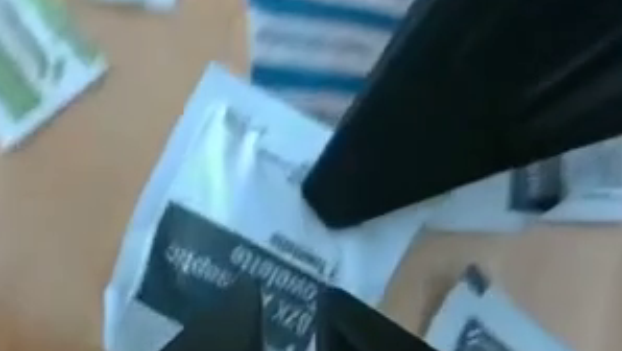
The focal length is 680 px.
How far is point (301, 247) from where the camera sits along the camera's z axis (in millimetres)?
136

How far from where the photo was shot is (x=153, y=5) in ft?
0.410

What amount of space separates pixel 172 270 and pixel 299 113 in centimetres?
4.3

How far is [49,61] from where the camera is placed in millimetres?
111

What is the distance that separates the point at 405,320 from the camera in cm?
15.1

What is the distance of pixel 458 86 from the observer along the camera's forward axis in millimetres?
111

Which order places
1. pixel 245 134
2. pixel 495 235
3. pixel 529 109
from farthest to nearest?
pixel 495 235 → pixel 245 134 → pixel 529 109

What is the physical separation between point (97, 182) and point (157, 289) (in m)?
0.022

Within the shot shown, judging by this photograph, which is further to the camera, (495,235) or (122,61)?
(495,235)

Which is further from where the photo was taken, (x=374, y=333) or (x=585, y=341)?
(x=585, y=341)

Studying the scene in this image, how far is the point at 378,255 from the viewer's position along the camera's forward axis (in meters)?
0.147

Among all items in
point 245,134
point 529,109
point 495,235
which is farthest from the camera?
point 495,235

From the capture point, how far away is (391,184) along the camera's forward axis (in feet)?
0.399

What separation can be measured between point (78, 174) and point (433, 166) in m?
0.060

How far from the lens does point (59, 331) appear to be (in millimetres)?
106

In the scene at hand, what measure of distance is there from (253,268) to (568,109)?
0.198 ft

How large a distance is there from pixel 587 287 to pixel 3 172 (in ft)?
0.503

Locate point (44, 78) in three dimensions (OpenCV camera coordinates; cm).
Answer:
(-4.5, -1.7, 11.0)

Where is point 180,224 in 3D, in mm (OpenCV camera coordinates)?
(-24, 9, 121)

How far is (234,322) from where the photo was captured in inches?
3.51

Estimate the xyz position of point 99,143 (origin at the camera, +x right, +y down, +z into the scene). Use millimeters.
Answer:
(-37, -6, 115)

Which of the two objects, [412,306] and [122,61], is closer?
[122,61]

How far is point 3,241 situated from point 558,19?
9.1cm
